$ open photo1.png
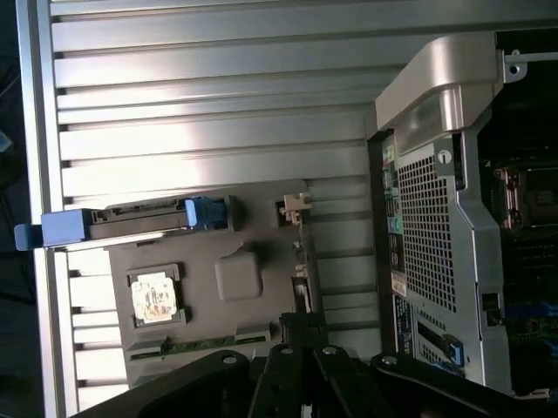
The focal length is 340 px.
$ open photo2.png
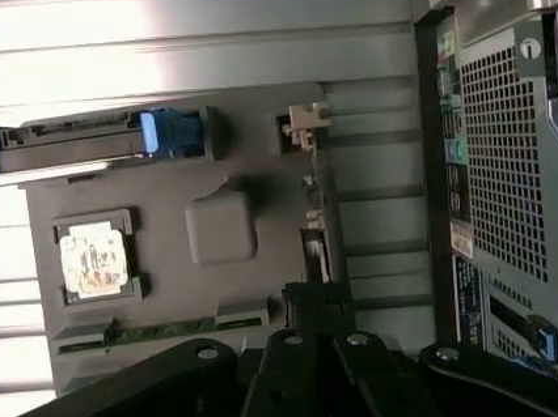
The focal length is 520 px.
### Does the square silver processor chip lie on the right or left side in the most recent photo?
Left

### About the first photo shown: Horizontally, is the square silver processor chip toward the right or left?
Left

